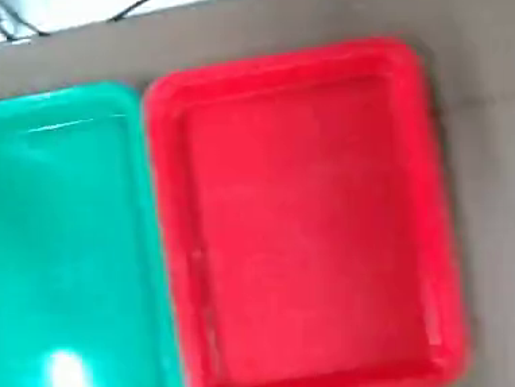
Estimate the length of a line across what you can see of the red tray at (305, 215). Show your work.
Real span ≈ 26.4 cm
Opposite edges: (167, 252), (446, 207)
Span in pixels = √((446 - 167)² + (252 - 207)²) = 283 px
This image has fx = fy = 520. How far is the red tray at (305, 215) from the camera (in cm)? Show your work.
Depth = focal length · real span / span in pixels = 520 · 26.4 / 283 = 48.5 cm
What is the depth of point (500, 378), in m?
0.510
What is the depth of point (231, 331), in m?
0.512
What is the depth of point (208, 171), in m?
0.517
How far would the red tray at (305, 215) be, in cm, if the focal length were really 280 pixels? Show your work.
Depth = focal length · real span / span in pixels = 280 · 26.4 / 283 = 26.1 cm
